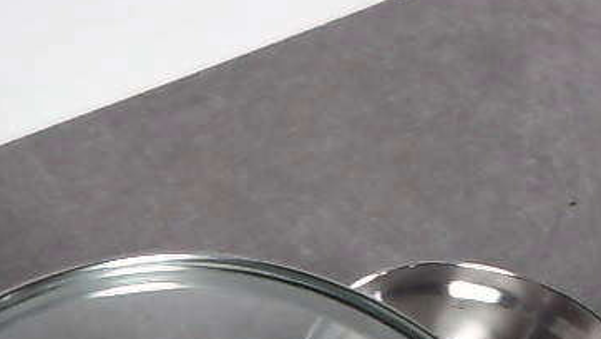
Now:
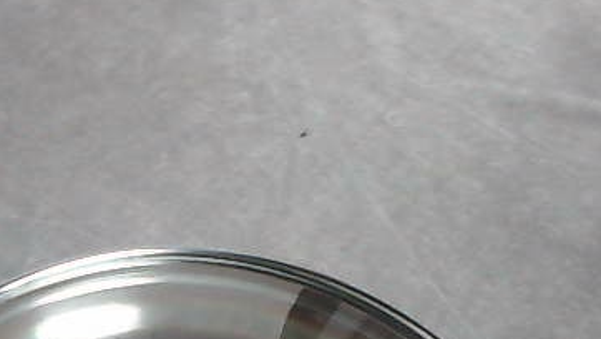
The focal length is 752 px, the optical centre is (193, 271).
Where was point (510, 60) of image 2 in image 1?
out of view
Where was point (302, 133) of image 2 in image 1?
[572, 202]
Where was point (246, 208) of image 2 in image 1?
[515, 246]
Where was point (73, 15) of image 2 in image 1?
[410, 70]
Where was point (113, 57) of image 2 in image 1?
[435, 109]
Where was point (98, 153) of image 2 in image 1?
[413, 179]
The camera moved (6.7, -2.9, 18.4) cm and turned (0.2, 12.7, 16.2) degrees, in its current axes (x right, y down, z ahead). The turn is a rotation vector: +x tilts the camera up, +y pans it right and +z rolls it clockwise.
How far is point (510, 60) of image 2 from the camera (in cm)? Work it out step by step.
In image 1: out of view, so can't triangulate
Depth by eye ≈ 49.2 cm
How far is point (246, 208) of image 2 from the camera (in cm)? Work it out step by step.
In image 1: (515, 246)
Lens distortion: small
Corrected for the turn = (515, 246) rotated by (-0.2, -12.7, -16.2) degrees = (316, 189)
Disparity in x = 316 - 246 = 70 px
Pixels from centre = 316 - 193 = 123 px
Depth = (focal length * move right - pixels from centre * move ahead) / disparity = (752 * 6.7 - 123 * 18.4) / 70 = (5038.4 - 2263.2) / 70 = 2775.2 / 70 = 39.6 cm
